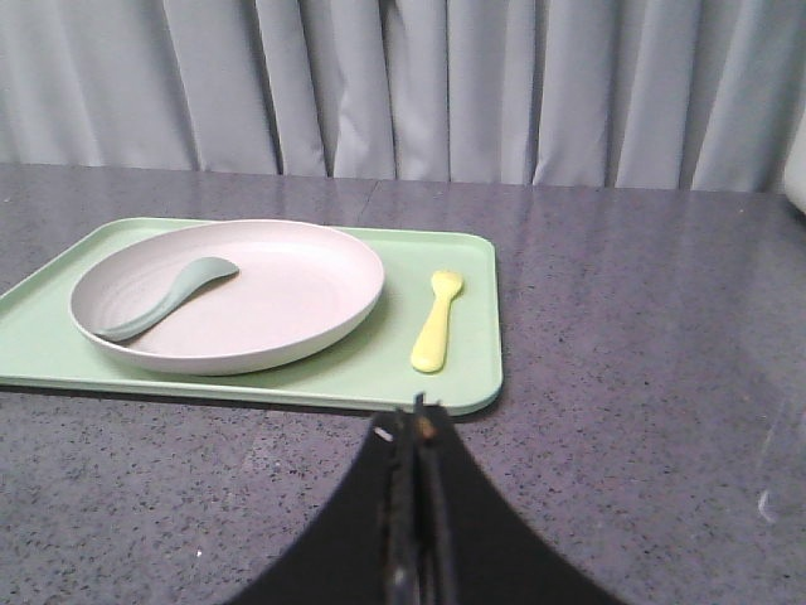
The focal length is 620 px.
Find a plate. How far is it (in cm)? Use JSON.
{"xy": [309, 282], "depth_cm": 51.8}
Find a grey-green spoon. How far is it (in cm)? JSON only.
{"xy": [199, 271], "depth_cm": 49.6}
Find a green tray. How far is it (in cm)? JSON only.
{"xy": [365, 372], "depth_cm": 40.5}
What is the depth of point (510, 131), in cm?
73.5
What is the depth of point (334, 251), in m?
0.54
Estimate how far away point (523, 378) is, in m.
0.40
